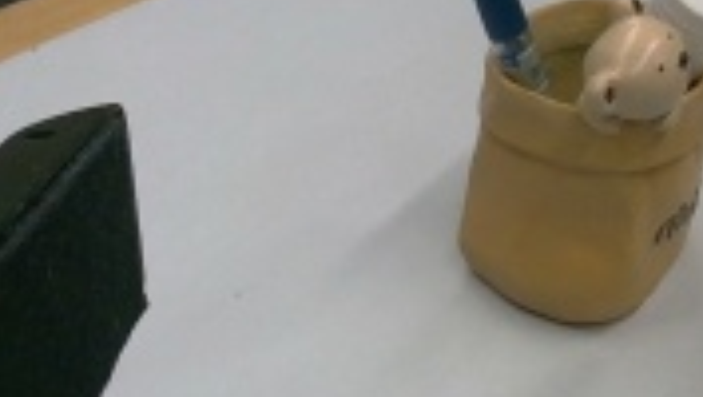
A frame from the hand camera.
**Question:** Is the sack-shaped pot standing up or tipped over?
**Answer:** standing upright

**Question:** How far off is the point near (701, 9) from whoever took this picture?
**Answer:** Approximately 23.3 cm.

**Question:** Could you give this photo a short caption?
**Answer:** Animal-figure pot on a white surface

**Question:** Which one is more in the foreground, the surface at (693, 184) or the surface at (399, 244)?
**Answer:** The surface at (693, 184).

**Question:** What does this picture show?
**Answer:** A tan, sack-shaped pot with a small animal figure on its rim and a blue item inside sits on a white surface, with a dark object at the left edge.

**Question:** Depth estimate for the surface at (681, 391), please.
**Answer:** Approximately 25.4 cm.

